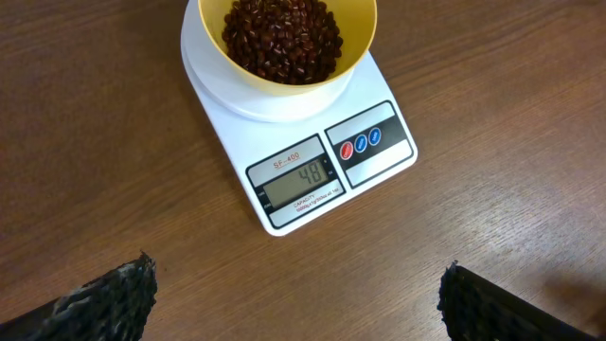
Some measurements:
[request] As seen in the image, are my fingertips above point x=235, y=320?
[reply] Yes.
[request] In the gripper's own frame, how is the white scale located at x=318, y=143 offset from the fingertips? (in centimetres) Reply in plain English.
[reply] Using the gripper's own axes, the move from the fingertips to the white scale located at x=318, y=143 is 1.3 cm to the right, 2.1 cm down and 17.0 cm forward.
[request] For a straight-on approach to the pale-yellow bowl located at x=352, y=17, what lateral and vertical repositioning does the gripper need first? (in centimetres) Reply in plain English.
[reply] Aligning the claw with the pale-yellow bowl in the end effector's frame takes 3.8 cm to the right and 7.4 cm up.
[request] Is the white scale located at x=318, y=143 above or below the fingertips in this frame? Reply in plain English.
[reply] The white scale located at x=318, y=143 appears above the fingertips in the frame.
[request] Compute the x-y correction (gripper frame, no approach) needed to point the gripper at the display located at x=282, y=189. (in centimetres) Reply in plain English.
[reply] The sideways and vertical offset from the gripper's axis to the display located at x=282, y=189 is 1.6 cm to the left and 5.2 cm down.
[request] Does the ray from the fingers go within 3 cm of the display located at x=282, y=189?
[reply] No.
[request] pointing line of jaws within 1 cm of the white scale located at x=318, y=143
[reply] No.
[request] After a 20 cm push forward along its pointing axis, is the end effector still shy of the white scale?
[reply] No.
